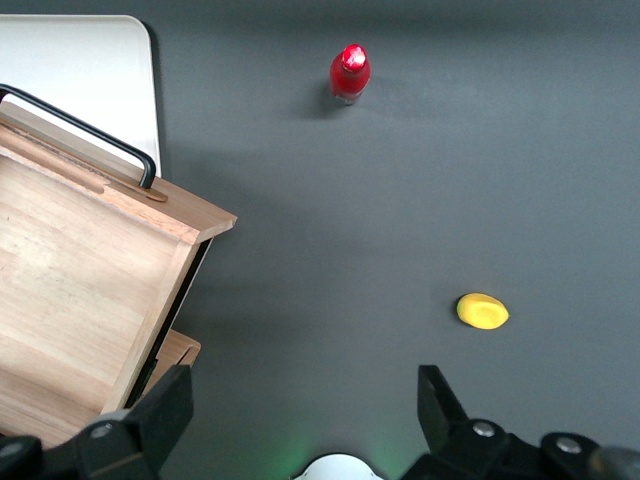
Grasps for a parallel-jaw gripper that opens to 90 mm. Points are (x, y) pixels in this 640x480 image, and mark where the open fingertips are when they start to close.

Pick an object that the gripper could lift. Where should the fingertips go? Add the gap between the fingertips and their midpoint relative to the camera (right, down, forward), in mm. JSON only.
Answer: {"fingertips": [[328, 62], [371, 76]], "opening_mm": 53, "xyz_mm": [30, -200, 449]}

